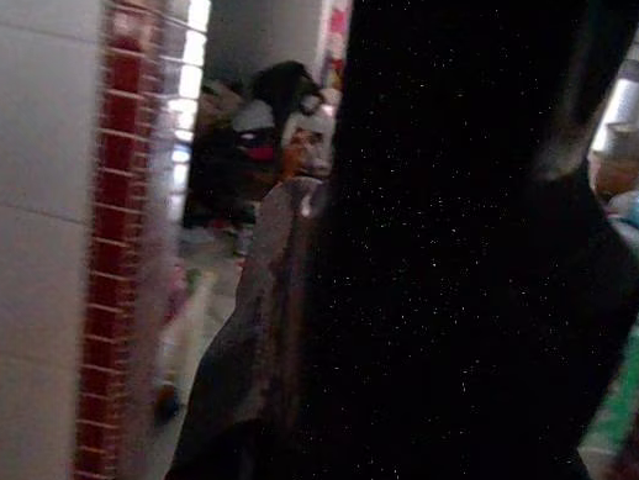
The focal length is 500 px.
Q: So how much further back is the spot at 38,402 than the spot at 47,165, then?
A. 7.2 cm
B. 13.7 cm
A: B. 13.7 cm
Q: Which sits closer to the camera, the spot at 61,281 or the spot at 427,26, in this frame?
A. the spot at 427,26
B. the spot at 61,281
A: A. the spot at 427,26
Q: How far is the spot at 1,209 away from the spot at 427,26?
A. 536.9 cm
B. 276.9 cm
C. 142.8 cm
D. 73.7 cm
A: D. 73.7 cm
Q: Can you tell how far the spot at 132,124 is from the camera?
A. 60.0 cm
B. 96.7 cm
A: A. 60.0 cm
Q: Determine whether the spot at 1,209 is positioned at a distance of less than 100 cm from the camera.
A. No
B. Yes
A: B. Yes
